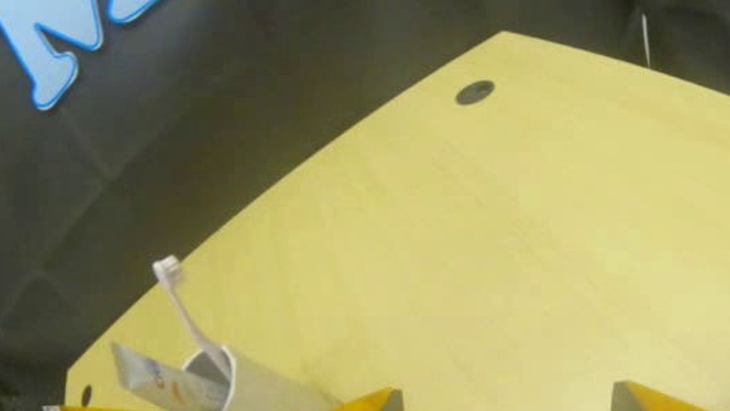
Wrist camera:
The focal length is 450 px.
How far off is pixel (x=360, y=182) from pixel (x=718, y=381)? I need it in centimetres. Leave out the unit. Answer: 48
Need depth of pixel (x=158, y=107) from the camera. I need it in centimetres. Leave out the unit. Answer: 62
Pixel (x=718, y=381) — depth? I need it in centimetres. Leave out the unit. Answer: 17
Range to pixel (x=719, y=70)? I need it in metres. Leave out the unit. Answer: 0.49
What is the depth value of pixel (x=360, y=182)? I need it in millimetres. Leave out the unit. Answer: 579
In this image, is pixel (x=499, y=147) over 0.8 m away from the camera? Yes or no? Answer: No.
